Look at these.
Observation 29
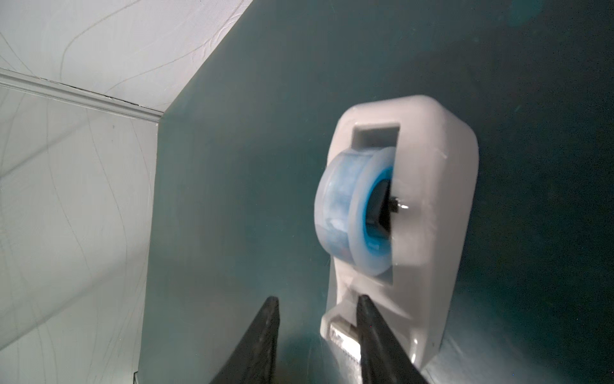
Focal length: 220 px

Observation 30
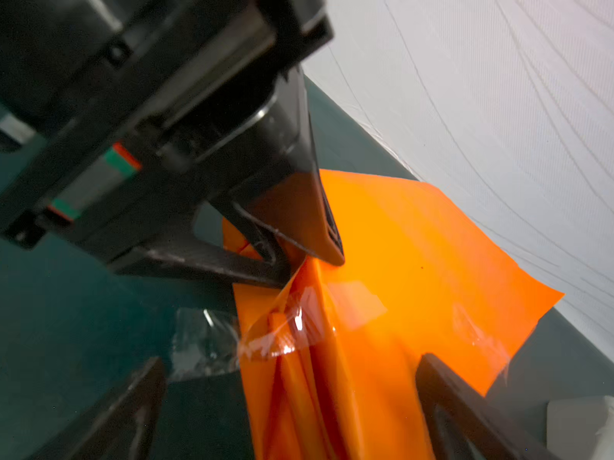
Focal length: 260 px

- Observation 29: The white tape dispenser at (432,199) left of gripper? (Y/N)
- N
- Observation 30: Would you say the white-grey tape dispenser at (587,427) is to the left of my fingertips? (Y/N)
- N
